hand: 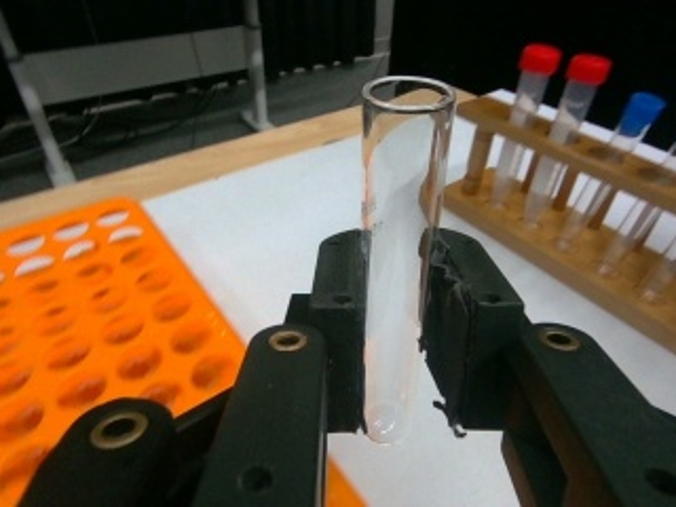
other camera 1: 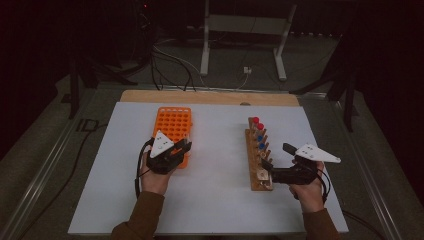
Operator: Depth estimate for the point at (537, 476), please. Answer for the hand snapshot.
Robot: approximately 6.5 centimetres
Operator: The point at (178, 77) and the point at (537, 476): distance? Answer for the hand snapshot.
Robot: approximately 179.4 centimetres
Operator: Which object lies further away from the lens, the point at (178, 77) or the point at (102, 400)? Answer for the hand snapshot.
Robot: the point at (178, 77)
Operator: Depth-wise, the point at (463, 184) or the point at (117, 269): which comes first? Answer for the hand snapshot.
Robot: the point at (117, 269)
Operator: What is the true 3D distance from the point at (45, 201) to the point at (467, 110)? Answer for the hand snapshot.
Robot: approximately 35.3 centimetres
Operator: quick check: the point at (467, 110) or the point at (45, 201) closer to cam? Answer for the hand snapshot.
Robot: the point at (467, 110)
